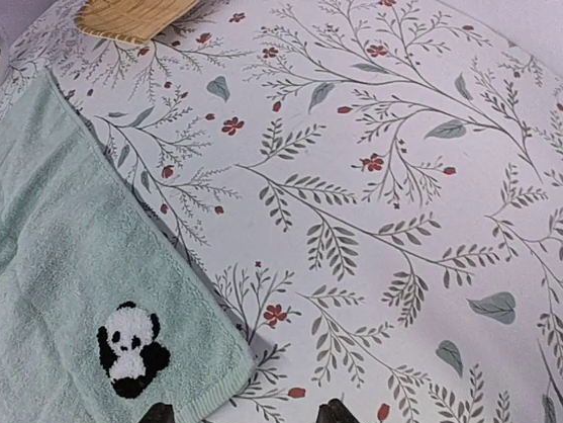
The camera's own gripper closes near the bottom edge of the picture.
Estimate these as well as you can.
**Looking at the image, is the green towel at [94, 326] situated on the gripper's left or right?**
left

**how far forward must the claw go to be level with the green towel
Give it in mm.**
126

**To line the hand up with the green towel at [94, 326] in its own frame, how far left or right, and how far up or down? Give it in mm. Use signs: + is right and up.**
-111, -72

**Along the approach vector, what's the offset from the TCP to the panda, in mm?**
101

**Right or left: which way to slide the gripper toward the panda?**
left

